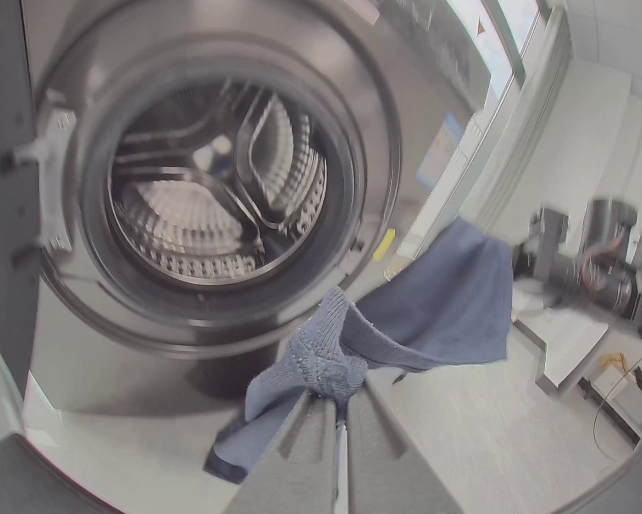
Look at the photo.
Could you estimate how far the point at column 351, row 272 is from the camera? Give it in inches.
15.5 in.

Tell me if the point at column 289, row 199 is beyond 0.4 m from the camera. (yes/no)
Yes.

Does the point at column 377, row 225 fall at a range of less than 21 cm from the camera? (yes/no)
No.

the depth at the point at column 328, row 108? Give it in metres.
0.223 m.

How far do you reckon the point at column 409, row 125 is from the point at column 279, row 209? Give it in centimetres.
40.9 cm.

